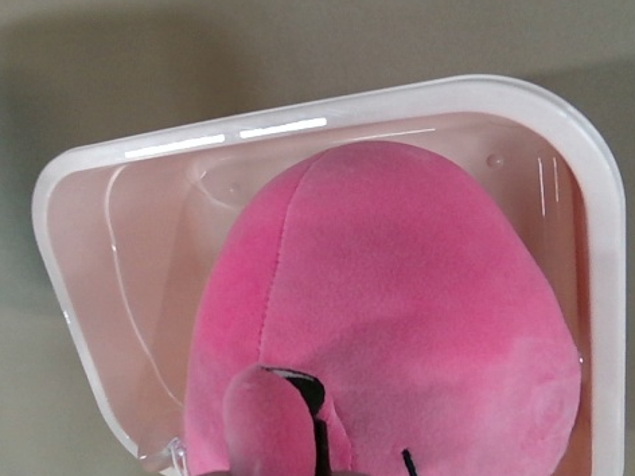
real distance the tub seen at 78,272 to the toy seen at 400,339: 10.5 inches
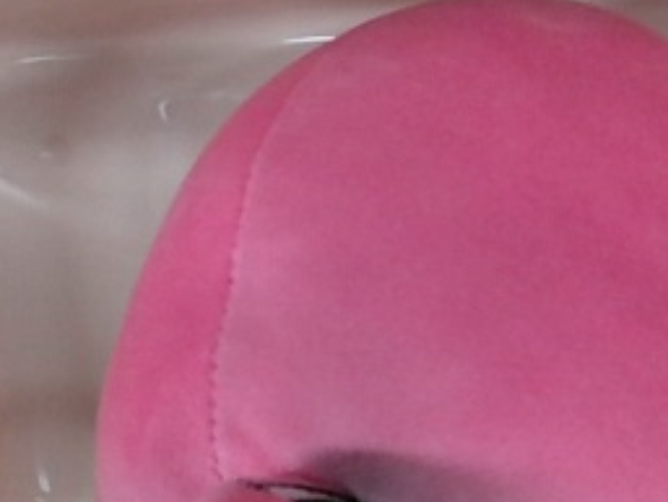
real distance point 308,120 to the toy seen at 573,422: 2.7 inches
